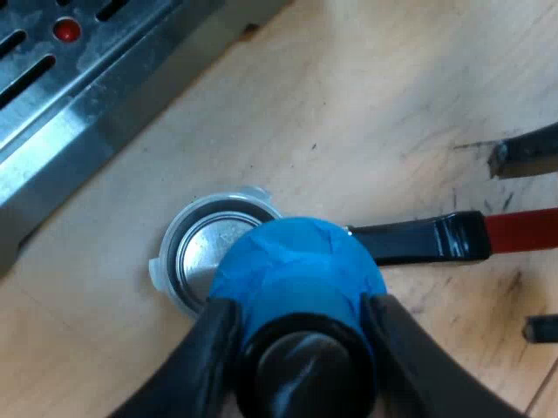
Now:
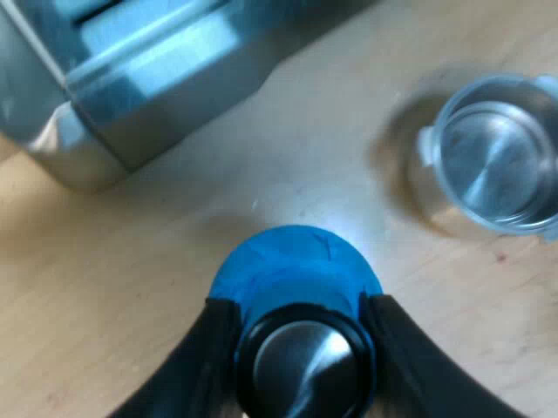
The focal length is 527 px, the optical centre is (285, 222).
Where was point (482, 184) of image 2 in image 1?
hidden
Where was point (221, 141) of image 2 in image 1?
out of view
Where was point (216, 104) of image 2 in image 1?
out of view
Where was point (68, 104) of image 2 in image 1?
out of view
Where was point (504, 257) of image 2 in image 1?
hidden
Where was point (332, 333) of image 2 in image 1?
moved
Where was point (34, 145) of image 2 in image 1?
out of view
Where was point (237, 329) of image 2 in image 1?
on the gripper
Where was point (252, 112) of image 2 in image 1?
[24, 282]
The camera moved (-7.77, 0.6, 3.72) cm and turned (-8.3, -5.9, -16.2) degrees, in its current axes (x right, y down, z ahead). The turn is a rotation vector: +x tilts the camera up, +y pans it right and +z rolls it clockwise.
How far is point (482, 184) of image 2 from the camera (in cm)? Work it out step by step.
Same point in image 1: hidden, so can't triangulate
Estimated depth ≈ 20.8 cm
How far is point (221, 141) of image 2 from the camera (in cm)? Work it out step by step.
Same point in image 1: out of view, so can't triangulate
Estimated depth ≈ 21.3 cm
